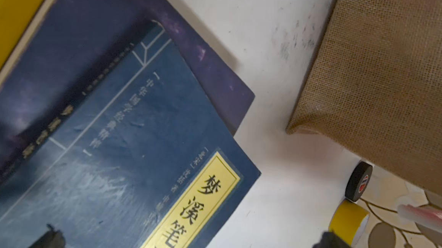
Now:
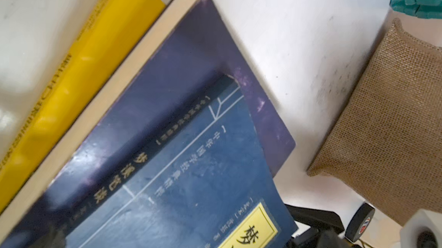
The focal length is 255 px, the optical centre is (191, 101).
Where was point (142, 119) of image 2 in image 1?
[61, 69]
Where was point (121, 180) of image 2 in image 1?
[48, 133]
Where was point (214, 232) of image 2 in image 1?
[171, 183]
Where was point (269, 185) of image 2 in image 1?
[223, 133]
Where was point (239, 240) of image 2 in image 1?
[201, 190]
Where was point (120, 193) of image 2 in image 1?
[48, 146]
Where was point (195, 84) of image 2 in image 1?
[116, 31]
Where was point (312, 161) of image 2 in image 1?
[290, 119]
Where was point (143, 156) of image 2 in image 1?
[69, 108]
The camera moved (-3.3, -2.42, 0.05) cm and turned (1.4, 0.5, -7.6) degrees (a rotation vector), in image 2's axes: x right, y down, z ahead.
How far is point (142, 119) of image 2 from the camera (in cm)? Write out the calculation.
Same point in image 1: (61, 69)
Lens distortion: small
Corrected for the turn = (61, 69) rotated by (-1.4, -0.5, 7.6) degrees = (64, 58)
Disparity in x = 64 - 142 = -78 px
Pixels from centre = 64 - 191 = -127 px
Depth = (focal length × move right - pixels from centre × move ahead) / disparity = (255 × (-3.3) - (-127) × 0.05) / (-78) = (-841.5 - (-6.35)) / (-78) = -835.15 / (-78) = 10.7 cm
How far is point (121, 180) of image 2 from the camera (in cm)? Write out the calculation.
Same point in image 1: (48, 133)
Lens distortion: small, but non-square pixels can throw off triangulation
Depth ≈ 10.7 cm
